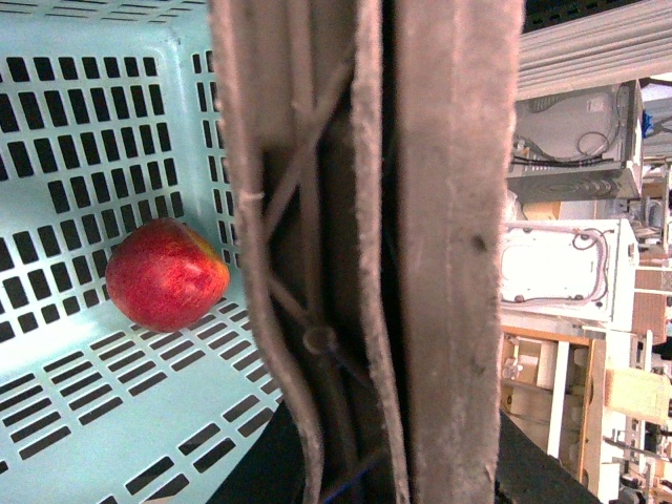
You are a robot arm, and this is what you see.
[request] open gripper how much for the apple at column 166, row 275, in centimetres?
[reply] about 6.8 cm
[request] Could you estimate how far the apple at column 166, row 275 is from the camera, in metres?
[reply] about 0.260 m
